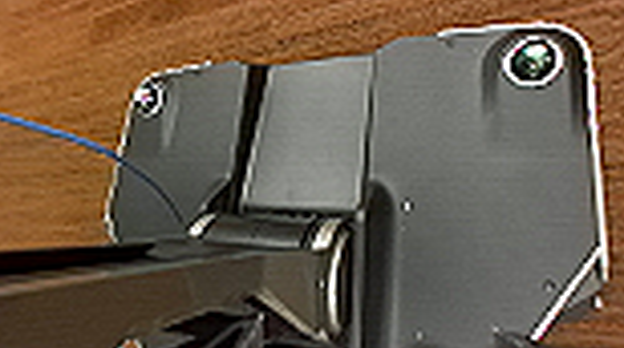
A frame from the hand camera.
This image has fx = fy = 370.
- deeper of the point at (589, 289) and the point at (184, 99): the point at (184, 99)
- distant one of the point at (95, 309), the point at (459, 232): the point at (459, 232)
- measured depth of the point at (601, 265): 34.2cm
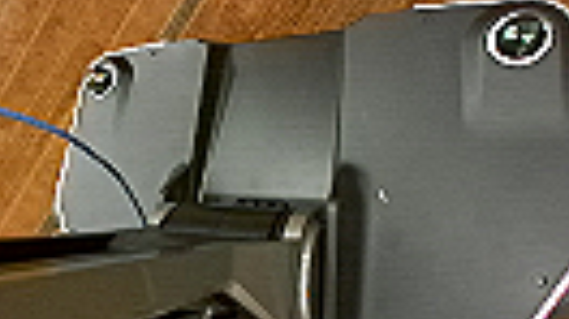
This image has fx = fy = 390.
- deeper of the point at (165, 183) and the point at (510, 252): the point at (165, 183)
- measured depth of the point at (523, 303): 36.1cm
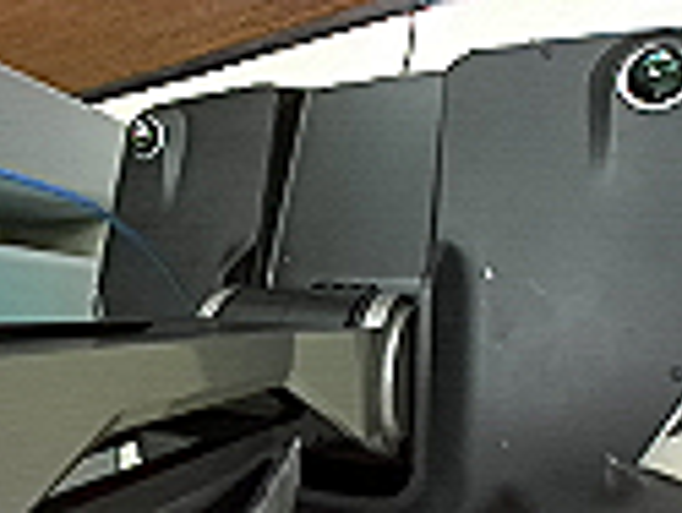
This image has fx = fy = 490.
- deeper of the point at (226, 242) and the point at (35, 461): the point at (226, 242)
- measured depth of the point at (471, 368): 40.6cm
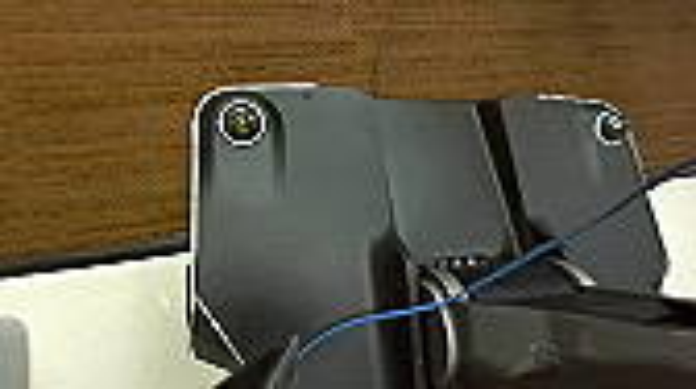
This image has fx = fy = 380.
- deeper of the point at (142, 117) and the point at (565, 130): the point at (142, 117)
- measured depth of the point at (142, 105): 68.6cm
